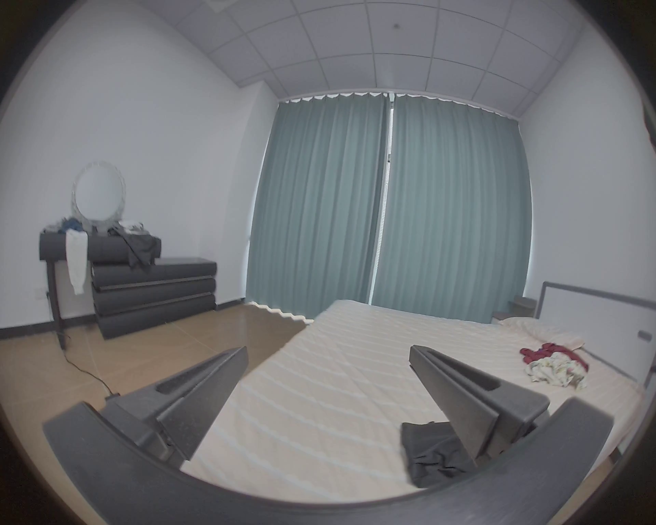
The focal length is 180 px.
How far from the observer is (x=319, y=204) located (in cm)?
190.9

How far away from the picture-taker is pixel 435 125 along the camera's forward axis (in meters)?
1.509

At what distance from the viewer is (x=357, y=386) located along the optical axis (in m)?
0.488

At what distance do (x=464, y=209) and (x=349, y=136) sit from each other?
1498mm

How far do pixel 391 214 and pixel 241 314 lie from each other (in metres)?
1.982

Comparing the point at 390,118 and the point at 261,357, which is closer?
the point at 261,357

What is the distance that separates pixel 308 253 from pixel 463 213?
1.714 meters

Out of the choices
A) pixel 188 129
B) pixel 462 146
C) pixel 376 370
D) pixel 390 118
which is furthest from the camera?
pixel 390 118

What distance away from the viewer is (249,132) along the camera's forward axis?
1.717 meters

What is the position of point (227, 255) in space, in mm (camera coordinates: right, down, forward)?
(-1124, -86, 1834)

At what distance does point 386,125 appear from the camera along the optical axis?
1659 millimetres

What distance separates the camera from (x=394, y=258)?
171.4cm

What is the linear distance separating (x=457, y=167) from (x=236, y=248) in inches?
104.13

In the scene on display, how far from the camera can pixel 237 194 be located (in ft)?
5.935

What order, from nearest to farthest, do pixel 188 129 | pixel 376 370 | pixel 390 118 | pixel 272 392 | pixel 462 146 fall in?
pixel 272 392 < pixel 376 370 < pixel 188 129 < pixel 462 146 < pixel 390 118

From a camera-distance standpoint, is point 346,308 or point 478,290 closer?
point 346,308

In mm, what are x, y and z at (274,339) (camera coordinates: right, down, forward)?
(-484, 697, 1511)

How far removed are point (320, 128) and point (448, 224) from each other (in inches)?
72.78

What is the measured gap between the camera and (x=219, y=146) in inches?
59.30

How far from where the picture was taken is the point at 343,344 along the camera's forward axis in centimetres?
77.0

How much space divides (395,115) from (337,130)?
0.722 m

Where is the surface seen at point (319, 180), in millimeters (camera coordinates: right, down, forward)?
(-87, -924, 1899)
